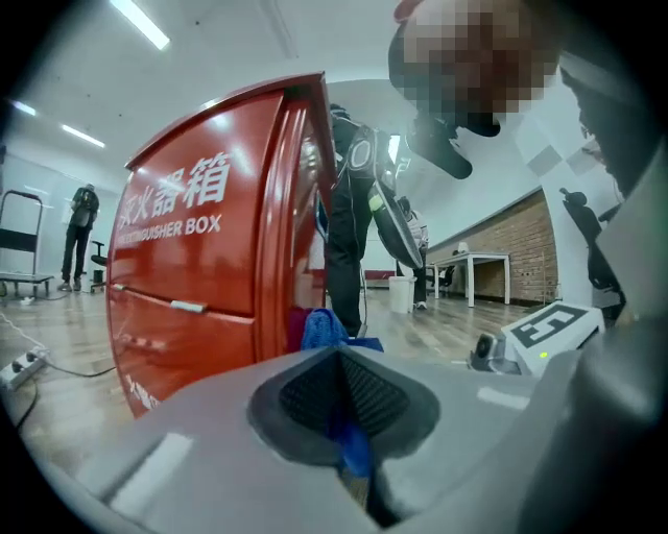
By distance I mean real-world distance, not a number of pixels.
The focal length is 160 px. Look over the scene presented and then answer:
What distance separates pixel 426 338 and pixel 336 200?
3.015ft

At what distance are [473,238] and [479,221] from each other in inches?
17.04

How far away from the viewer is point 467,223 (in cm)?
251.1

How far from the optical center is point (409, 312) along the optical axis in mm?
1604

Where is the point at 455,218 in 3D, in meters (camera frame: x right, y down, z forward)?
(2.626, -1.098, 2.879)

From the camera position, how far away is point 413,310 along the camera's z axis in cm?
173.7

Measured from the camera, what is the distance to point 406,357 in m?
0.61

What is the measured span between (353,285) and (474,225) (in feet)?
9.92

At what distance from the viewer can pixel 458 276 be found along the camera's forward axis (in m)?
2.98

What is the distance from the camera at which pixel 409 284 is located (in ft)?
5.22

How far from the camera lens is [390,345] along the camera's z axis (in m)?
0.75

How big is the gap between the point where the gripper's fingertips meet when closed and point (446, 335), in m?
1.05

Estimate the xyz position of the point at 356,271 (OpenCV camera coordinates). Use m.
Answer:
(0.106, 0.017, 0.794)

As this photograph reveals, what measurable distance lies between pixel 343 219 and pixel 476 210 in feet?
9.72

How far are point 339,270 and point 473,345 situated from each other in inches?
31.70

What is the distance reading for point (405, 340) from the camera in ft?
2.64

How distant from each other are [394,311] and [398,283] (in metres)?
0.33

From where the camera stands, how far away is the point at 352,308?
0.76 meters

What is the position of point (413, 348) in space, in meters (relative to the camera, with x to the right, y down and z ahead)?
(0.385, 0.397, 0.681)
